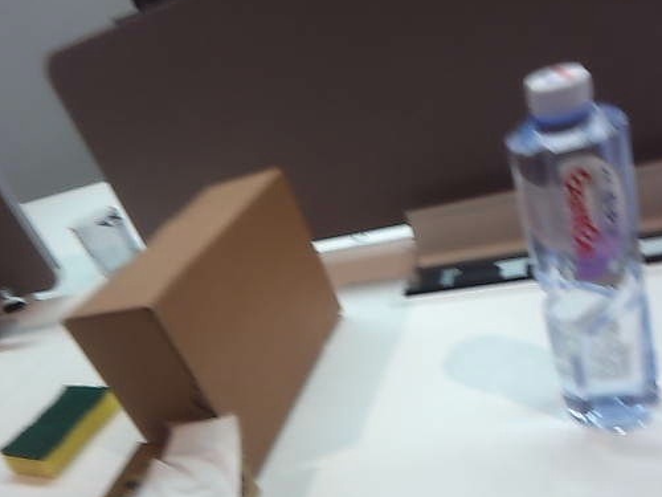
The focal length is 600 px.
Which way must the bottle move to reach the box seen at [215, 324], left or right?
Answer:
left
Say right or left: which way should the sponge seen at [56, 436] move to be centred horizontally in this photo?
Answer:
right
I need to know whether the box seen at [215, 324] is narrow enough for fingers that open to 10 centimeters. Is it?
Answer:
nope
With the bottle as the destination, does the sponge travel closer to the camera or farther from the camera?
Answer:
closer
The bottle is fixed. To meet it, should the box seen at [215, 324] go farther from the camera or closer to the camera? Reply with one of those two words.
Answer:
closer
